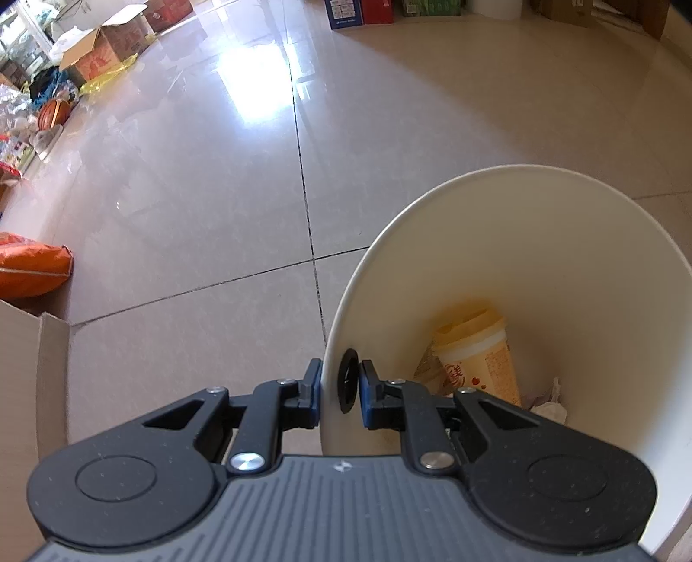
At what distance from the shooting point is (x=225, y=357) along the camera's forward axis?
1.465 ft

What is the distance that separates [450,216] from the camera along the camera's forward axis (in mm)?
180

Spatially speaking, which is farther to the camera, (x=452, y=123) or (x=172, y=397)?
(x=452, y=123)

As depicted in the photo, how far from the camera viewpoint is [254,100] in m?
0.680

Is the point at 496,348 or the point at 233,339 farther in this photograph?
the point at 233,339

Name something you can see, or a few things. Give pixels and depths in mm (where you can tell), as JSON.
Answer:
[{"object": "basketball", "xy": [55, 114]}, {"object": "floor", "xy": [194, 208], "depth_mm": 571}, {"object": "white bin", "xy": [540, 241], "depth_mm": 194}, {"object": "orange bag", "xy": [30, 269]}, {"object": "yellow bag", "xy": [107, 74], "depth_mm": 1182}]

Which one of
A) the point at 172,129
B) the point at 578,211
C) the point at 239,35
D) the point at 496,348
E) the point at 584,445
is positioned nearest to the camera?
the point at 584,445

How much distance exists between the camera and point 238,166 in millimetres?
591

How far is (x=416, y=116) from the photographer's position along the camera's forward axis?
0.562 metres

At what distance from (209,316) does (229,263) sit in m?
0.093

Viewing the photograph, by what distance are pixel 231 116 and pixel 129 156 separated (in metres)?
0.348

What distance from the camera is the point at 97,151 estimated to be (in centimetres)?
81.3

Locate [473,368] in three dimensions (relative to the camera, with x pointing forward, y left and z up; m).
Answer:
(0.302, -0.132, -0.077)

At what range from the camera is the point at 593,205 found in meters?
0.147

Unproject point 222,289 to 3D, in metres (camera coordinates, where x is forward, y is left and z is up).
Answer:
(0.490, 0.191, 0.005)

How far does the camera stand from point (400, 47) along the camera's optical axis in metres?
0.685

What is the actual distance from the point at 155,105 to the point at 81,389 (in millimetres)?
906

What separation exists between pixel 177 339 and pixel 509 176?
1.642 feet
